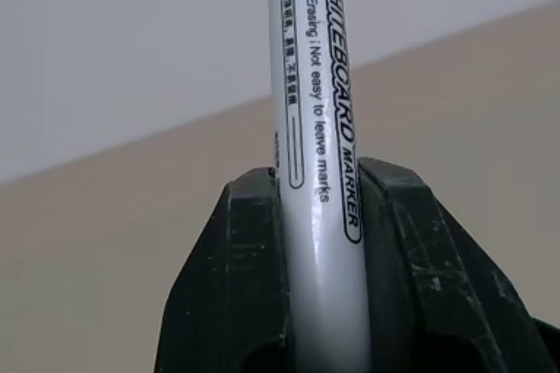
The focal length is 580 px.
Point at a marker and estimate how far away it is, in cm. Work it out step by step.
Location: (316, 139)
Edge pixels: (274, 103), (350, 96)
Span in pixels = √((350 - 274)² + (103 - 96)²) = 76 px
True span ≈ 1.2 cm
Distance from the camera = focal length × true span / span in pixels = 580 × 1.2 / 76 = 9.2 cm
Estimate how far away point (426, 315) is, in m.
0.060
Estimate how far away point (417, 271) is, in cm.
6.4
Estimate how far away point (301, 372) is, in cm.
7.7
